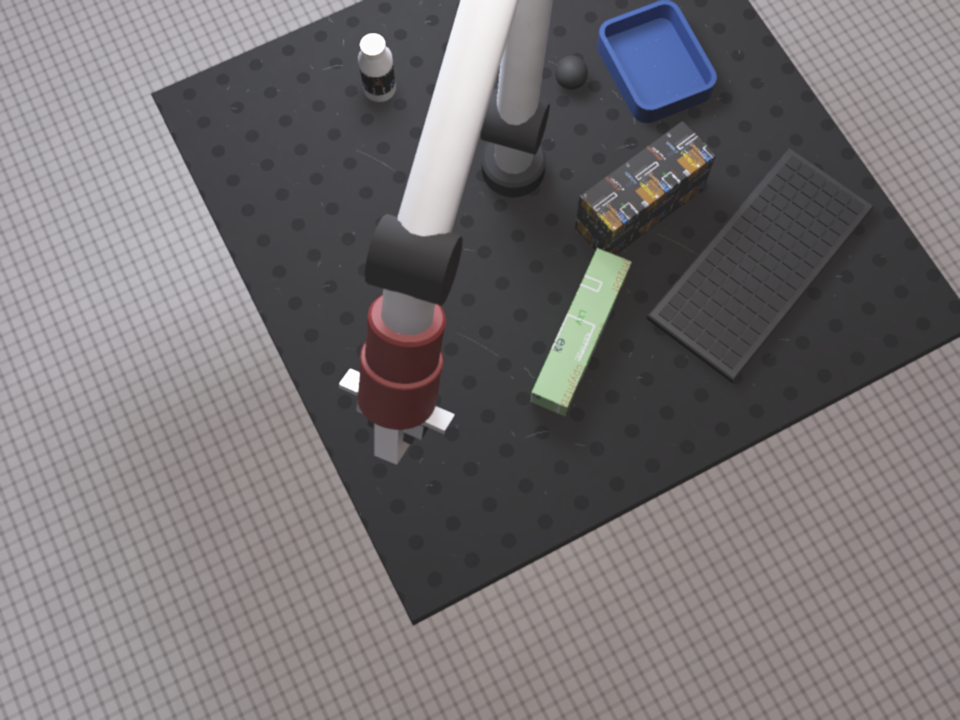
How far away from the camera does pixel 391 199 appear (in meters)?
1.489

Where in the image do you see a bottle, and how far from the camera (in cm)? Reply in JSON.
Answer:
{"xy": [376, 68], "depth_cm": 146.5}

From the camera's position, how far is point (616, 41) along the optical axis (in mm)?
1558

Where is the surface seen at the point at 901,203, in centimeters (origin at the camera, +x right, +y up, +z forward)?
(82.9, 30.8, 228.8)

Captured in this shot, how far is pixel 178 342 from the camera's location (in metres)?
2.206

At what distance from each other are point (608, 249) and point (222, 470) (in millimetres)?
1002

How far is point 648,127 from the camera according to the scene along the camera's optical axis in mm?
1519

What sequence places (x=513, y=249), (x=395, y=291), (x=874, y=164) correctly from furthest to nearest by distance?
1. (x=874, y=164)
2. (x=513, y=249)
3. (x=395, y=291)

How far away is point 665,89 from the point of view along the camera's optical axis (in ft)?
5.033

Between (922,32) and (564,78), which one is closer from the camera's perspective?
(564,78)

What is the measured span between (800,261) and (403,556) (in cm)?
60.6

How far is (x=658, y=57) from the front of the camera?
1.550m

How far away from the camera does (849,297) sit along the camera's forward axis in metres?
1.440

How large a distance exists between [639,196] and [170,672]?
120.7 cm

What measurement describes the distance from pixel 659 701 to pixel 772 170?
0.971 metres

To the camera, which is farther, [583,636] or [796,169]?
[583,636]

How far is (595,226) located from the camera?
1.409m

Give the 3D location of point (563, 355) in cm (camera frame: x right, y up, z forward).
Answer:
(9.9, 0.5, 137.8)
